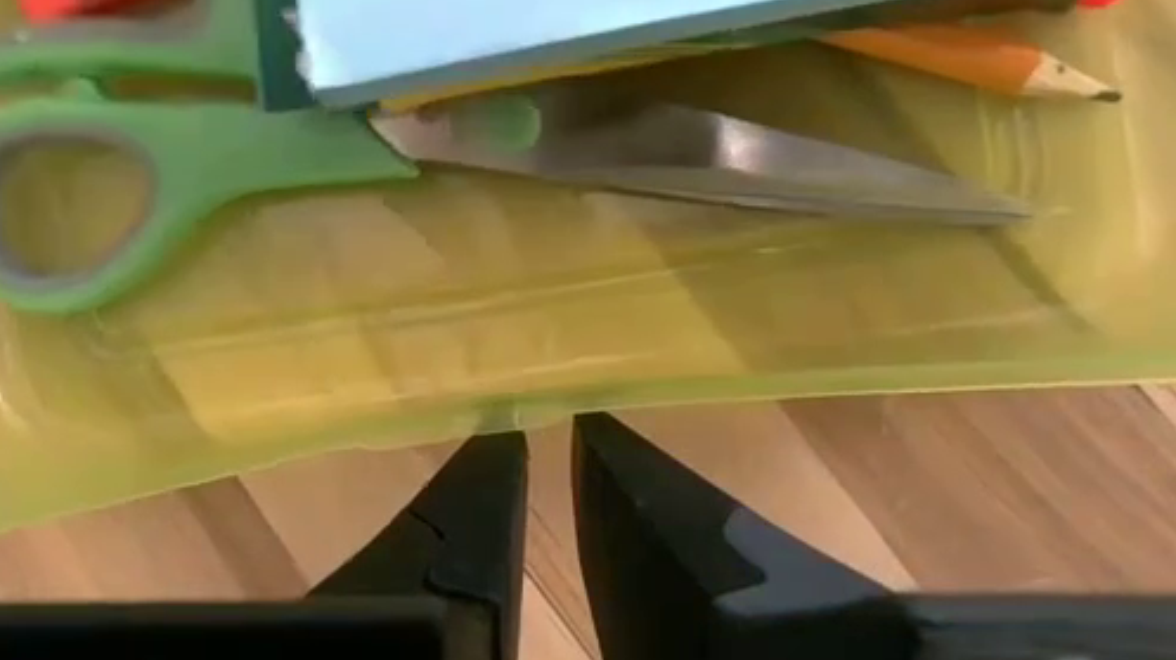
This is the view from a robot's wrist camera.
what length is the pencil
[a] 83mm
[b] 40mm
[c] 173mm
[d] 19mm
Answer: [b]
